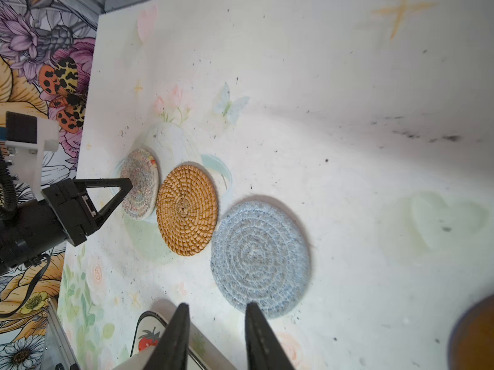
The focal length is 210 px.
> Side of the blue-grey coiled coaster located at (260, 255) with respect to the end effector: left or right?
Right.
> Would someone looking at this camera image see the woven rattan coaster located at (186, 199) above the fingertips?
Yes.
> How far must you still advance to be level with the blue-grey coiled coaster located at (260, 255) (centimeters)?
9 cm.
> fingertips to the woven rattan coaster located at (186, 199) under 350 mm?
Yes.
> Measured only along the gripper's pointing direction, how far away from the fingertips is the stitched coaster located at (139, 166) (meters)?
0.25 m.
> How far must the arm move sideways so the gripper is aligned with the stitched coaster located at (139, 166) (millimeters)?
Left by 117 mm.
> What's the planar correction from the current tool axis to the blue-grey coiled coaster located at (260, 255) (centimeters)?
Right by 4 cm, then down by 5 cm.
